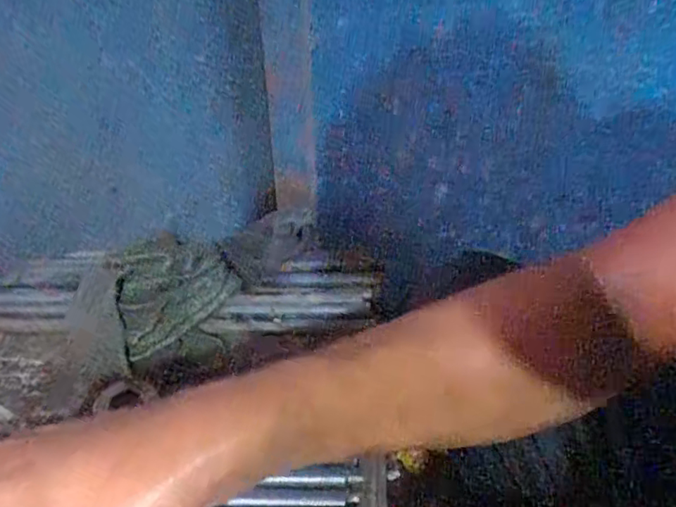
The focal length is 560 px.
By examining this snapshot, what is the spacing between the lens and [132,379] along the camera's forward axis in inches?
15.99

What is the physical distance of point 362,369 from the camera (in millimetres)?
239

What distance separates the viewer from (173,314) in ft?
1.343

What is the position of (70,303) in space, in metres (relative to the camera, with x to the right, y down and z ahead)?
(-0.216, 0.040, 0.447)

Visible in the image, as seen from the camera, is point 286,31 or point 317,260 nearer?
point 286,31

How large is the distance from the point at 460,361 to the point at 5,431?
0.324 meters

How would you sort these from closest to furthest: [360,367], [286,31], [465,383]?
[360,367]
[465,383]
[286,31]

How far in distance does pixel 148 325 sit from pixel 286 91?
0.195 meters

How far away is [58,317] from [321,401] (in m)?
0.308

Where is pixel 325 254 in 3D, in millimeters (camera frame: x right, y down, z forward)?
(-11, 1, 483)

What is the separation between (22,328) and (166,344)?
0.132 m

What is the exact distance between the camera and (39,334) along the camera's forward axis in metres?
0.447

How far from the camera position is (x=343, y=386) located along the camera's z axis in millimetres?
236

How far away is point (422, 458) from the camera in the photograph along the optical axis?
278mm

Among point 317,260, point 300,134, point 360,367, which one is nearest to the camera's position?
point 360,367

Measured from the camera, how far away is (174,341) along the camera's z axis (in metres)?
0.414

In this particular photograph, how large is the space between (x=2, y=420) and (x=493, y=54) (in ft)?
1.292

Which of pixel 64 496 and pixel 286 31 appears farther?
pixel 286 31

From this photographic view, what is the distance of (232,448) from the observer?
20.5 centimetres

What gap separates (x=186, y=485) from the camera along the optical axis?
197 millimetres

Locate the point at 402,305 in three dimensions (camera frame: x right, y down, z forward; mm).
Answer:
(50, 40, 430)

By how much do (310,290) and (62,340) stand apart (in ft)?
0.661

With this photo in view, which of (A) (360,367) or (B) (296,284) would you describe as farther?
(B) (296,284)
